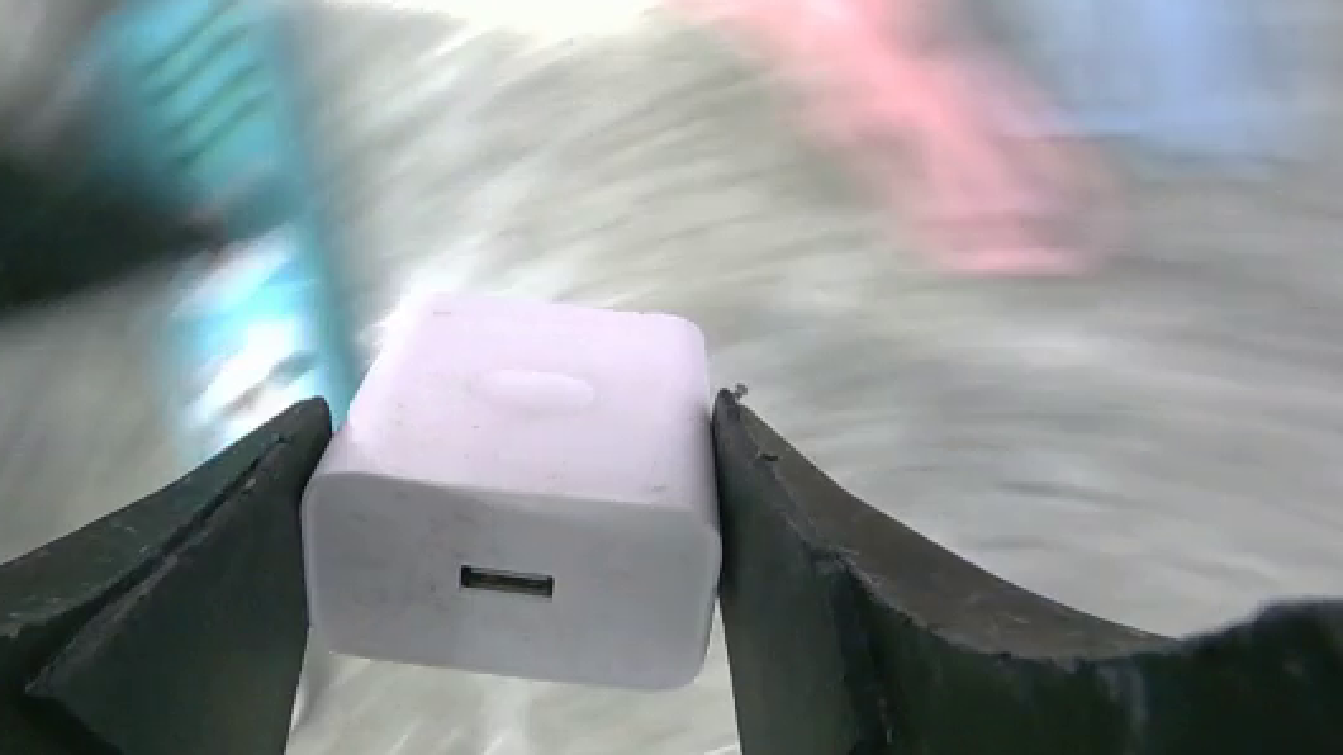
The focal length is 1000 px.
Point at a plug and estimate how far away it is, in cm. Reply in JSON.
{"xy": [513, 500], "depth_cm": 12.1}
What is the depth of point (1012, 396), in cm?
29.8
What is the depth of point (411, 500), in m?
0.123
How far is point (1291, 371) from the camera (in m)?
0.280
